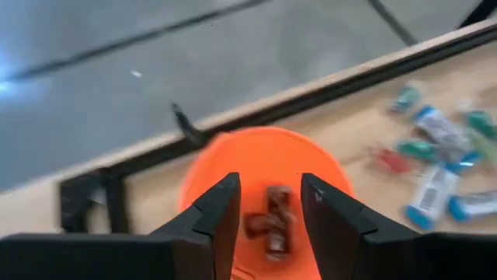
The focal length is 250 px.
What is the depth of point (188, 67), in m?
1.548
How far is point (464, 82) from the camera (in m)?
0.376
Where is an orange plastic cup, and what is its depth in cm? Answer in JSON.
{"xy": [266, 152], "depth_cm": 24.4}
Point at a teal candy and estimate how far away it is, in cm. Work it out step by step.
Pixel: (418, 148)
Edges: (398, 144), (436, 154)
Span in pixels = √((436 − 398)² + (154 − 144)²) = 39 px
True span ≈ 4.8 cm
Depth = focal length × true span / span in pixels = 250 × 4.8 / 39 = 30.8 cm
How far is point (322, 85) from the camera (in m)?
0.378
